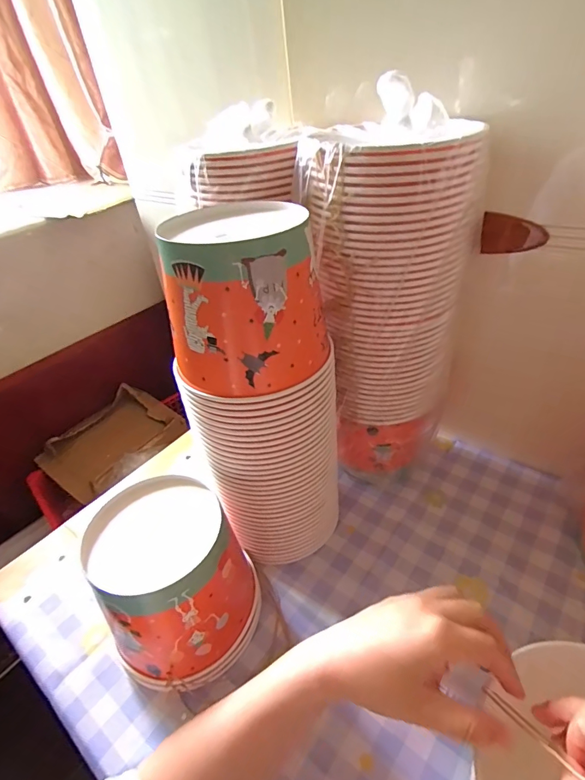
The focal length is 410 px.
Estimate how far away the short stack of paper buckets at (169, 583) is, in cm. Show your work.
Edge pixels: (127, 487), (213, 681)
True size ≈ 21.7 cm
Size in pixels = √((213 − 127)² + (681 − 487)²) = 212 px
Depth = focal length × true size ÷ size in pixels = 410 × 21.7 ÷ 212 = 42.0 cm
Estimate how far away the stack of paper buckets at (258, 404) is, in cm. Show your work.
Edge pixels: (232, 201), (279, 564)
True size ≈ 40.1 cm
Size in pixels = √((279 − 232)² + (564 − 201)²) = 366 px
Depth = focal length × true size ÷ size in pixels = 410 × 40.1 ÷ 366 = 44.9 cm
